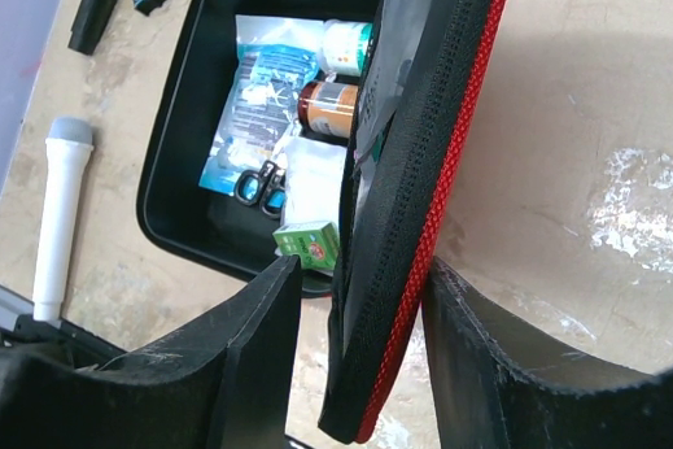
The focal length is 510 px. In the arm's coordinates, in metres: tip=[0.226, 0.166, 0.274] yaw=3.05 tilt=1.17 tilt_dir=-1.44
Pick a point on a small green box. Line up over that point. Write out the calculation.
Small green box: pixel (314, 242)
Spot straight below the gripper: (519, 304)
Gap right in the picture ≈ -0.142 m
Gap up in the picture ≈ 0.047 m
Picture right, in the arm's axes = (cos(yaw), sin(yaw)) = (cos(3.05), sin(3.05)) = (-0.996, 0.091)
Picture up, in the arm's axes = (-sin(yaw), cos(yaw)) = (-0.091, -0.996)
Move = gap right × picture right + gap up × picture up = -0.142 × (-0.996, 0.091) + 0.047 × (-0.091, -0.996) = (0.137, -0.060) m
New position = tip + move = (0.226, 0.166) + (0.137, -0.060) = (0.363, 0.106) m
Distance to move = √(0.137² + (-0.060)²) = 0.150 m
Lined up before the move (within 0.02 m)? 0.150 ≥ 0.02, so no
